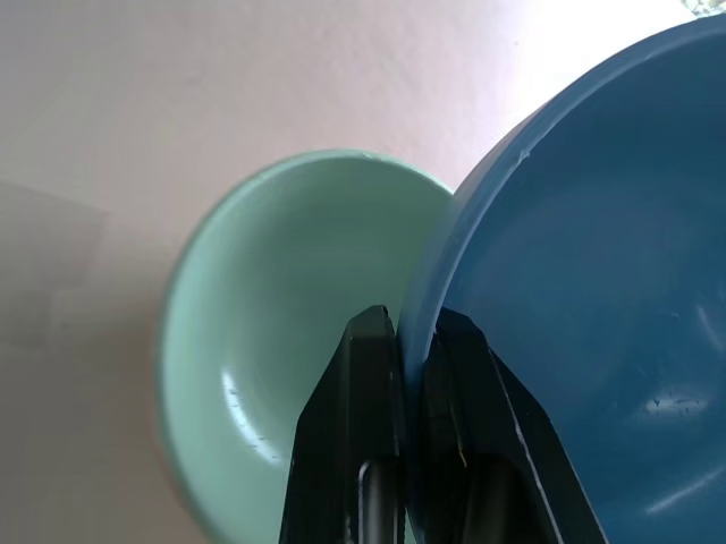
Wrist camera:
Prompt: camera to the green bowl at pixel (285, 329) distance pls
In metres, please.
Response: 0.164

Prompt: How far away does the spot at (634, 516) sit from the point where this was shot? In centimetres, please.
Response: 13.1

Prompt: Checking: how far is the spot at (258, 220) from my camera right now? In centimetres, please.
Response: 13.4

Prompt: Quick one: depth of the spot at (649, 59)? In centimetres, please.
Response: 7.2

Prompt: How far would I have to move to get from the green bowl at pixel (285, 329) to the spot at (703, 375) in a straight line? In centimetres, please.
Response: 13.3

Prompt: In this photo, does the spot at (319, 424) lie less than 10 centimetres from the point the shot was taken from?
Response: Yes

